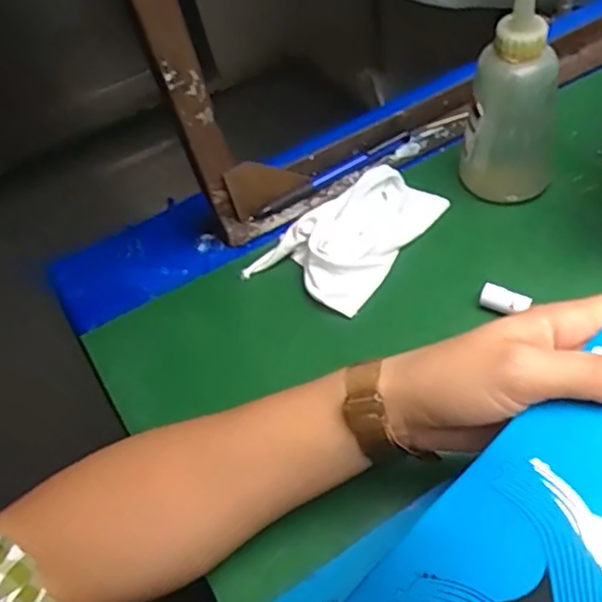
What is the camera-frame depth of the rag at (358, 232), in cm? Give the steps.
Opposite edges: (242, 277), (449, 202)
True size across the view: about 15.1 cm
Size in the image = sqrt((449 - 242)^2 + (277 - 202)^2) = 220 px
Focal length: about 640 px
Distance from the camera = focal length * true size / size in the image = 640 * 15.1 / 220 = 43.9 cm
